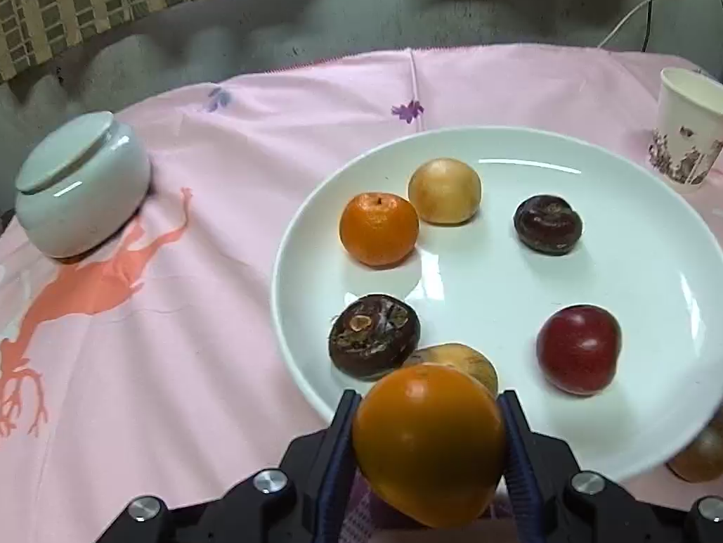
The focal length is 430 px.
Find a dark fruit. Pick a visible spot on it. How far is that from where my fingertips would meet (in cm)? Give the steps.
Where the fingertips would meet: at (426, 403), depth ≈ 13.1 cm
Dark fruit: at (374, 334), depth ≈ 19.2 cm
Forward = object depth − fingertip depth = 19.2 − 13.1 = 6.1 cm
Right of the fingertips ≈ -2.3 cm
Down from the fingertips ≈ -1.5 cm
Straight-line distance = √(forward² + right² + down²) = √(6.1² + (-2.3)² + (-1.5)²) = 6.7 cm
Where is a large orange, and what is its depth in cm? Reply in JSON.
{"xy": [428, 432], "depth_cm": 9.3}
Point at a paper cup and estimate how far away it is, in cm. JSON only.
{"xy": [698, 112], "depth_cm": 23.9}
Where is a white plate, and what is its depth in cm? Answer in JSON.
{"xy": [647, 261], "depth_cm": 24.6}
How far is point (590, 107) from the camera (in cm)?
37.1
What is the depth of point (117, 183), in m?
0.275
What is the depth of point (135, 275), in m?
0.256
